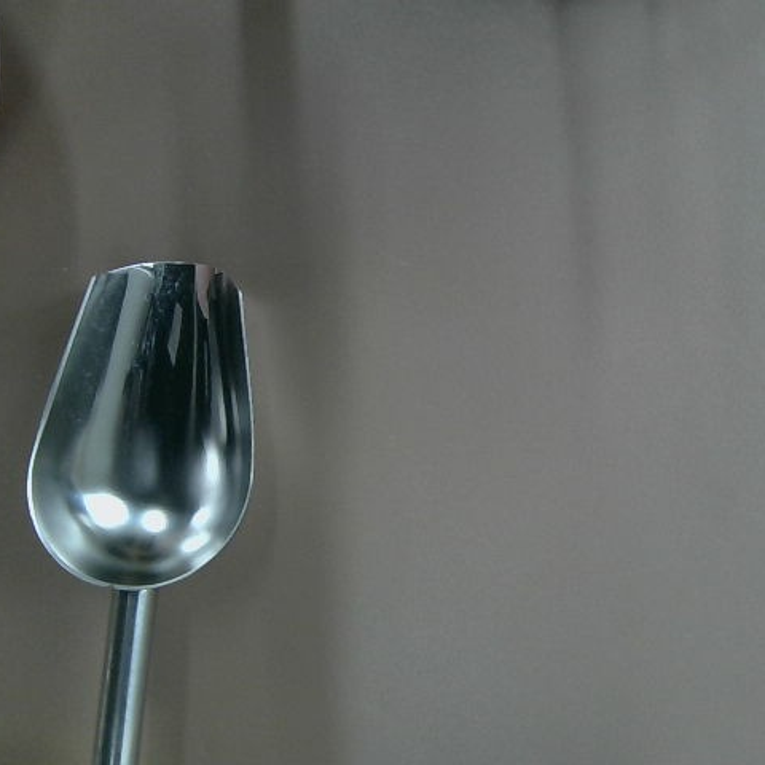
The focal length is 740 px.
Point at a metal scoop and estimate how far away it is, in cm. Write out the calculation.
Pixel: (141, 469)
Edge pixels: (30, 484), (232, 535)
Apparent size = sqrt((232 - 30)^2 + (535 - 484)^2) = 208 px
Actual size: about 8.9 cm
Depth = focal length * actual size / apparent size = 740 * 8.9 / 208 = 31.7 cm
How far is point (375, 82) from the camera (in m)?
0.35
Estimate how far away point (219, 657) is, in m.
0.36
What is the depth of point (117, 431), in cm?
32.1
